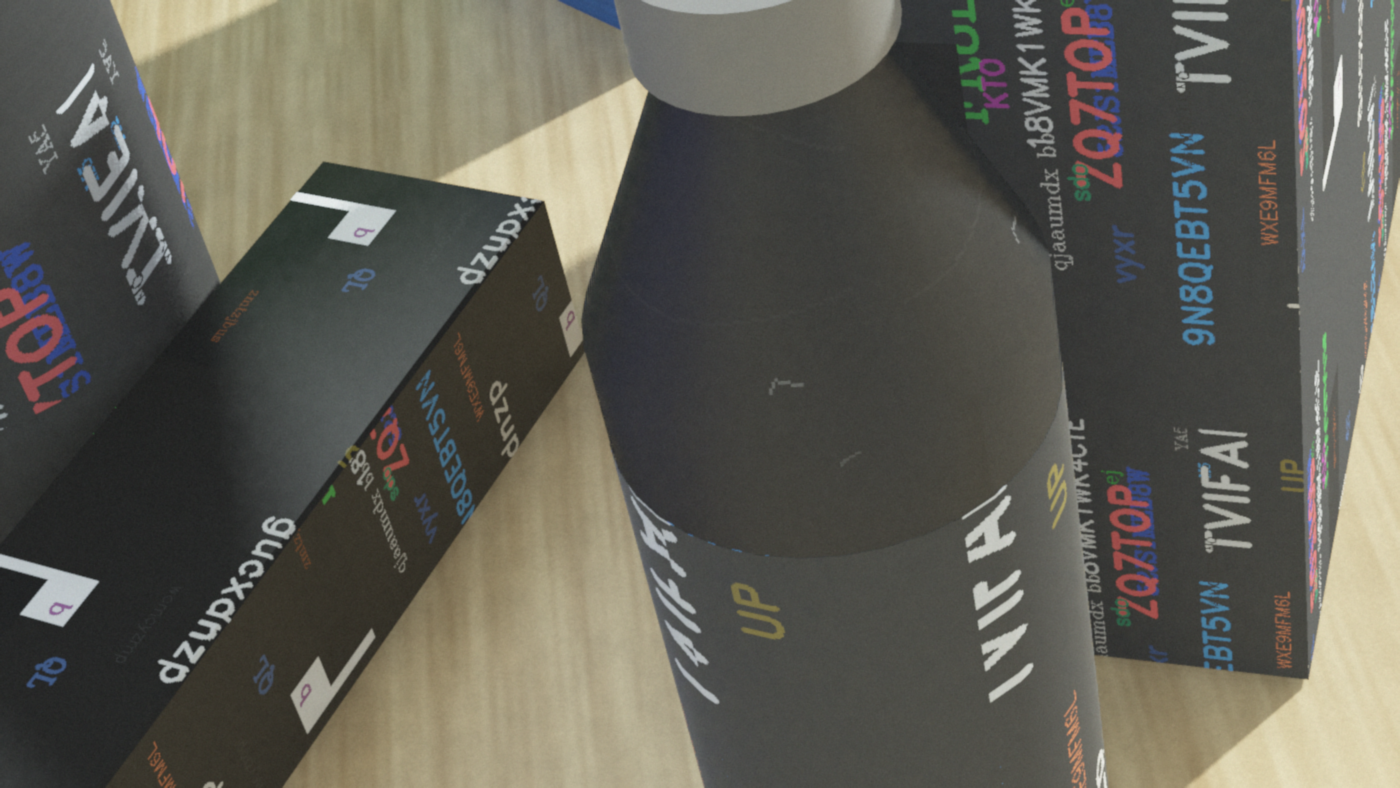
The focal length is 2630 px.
I'd like the distance from the camera to pixel (x=894, y=356). [mm] Leave out the unit.
286

Tell which is farther away: pixel (x=67, y=589) or pixel (x=898, y=361).
pixel (x=67, y=589)

ok so pixel (x=1095, y=347) and pixel (x=717, y=625), which one is further away from the camera in this shot
pixel (x=1095, y=347)

